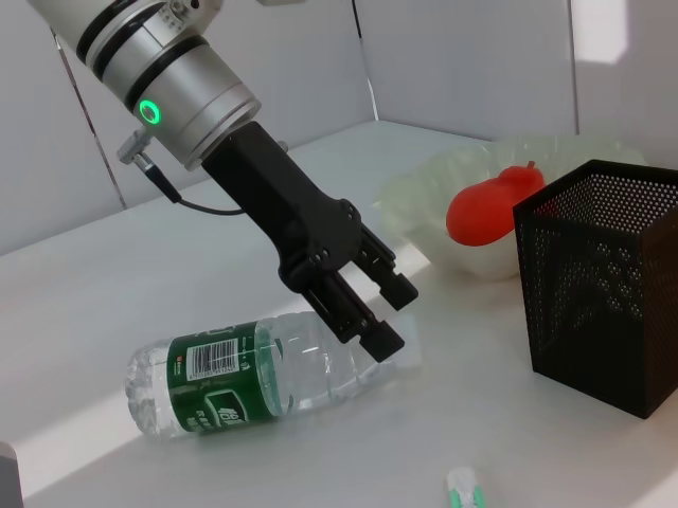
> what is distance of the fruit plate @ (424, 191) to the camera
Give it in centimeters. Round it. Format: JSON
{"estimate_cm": 59}
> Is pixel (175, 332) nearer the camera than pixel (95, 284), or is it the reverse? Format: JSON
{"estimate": "pixel (175, 332)"}
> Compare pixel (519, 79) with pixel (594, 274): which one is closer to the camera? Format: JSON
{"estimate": "pixel (594, 274)"}
